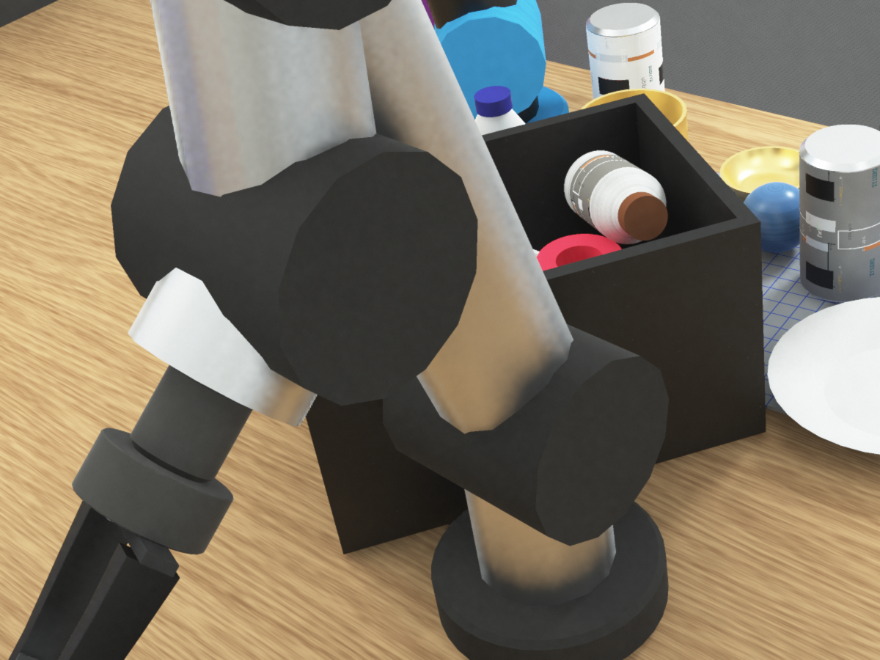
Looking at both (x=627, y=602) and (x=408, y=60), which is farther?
(x=627, y=602)

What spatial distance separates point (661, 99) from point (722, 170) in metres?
0.089

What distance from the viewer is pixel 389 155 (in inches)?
21.45

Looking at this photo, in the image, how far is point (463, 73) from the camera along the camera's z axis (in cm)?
124.1

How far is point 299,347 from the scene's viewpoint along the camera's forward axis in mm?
545

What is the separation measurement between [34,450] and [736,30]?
2.284 meters

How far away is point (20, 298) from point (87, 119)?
35.8 centimetres

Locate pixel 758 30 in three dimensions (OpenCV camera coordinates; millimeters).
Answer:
(686, -645, 2990)

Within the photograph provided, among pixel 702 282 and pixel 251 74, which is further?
pixel 702 282

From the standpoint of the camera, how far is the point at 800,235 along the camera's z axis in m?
1.054

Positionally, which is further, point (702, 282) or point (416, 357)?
point (702, 282)

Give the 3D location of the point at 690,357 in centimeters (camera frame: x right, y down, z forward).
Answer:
(16.2, 1.8, 90.0)

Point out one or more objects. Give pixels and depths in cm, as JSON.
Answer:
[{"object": "can", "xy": [840, 213], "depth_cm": 100.6}, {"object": "bowl", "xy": [760, 169], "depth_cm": 122.2}]

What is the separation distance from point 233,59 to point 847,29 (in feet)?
8.633

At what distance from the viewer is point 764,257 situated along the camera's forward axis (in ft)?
3.683

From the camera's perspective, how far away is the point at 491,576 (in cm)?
82.1

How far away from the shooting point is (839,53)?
2.843m

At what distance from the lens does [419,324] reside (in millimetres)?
590
